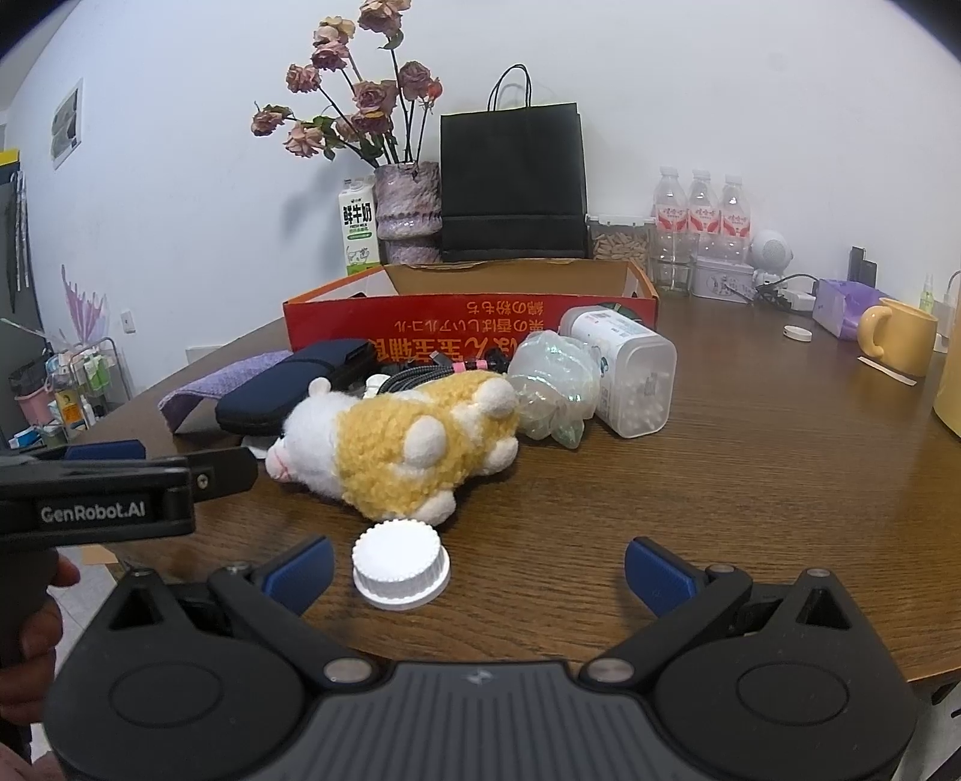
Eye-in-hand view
Input: Would the white screw cap make it through a 0.016 m-wide passage? Return a boolean.
Output: false
Input: How far are the white screw cap at x=402, y=565 and the crumpled plastic bag at x=552, y=384 from each other in meters?
Output: 0.128 m
Input: i need the depth for the crumpled plastic bag
[meters]
Output: 0.242 m
Input: Please tell me the depth of the white screw cap as seen from the camera. [meters]
Output: 0.166 m
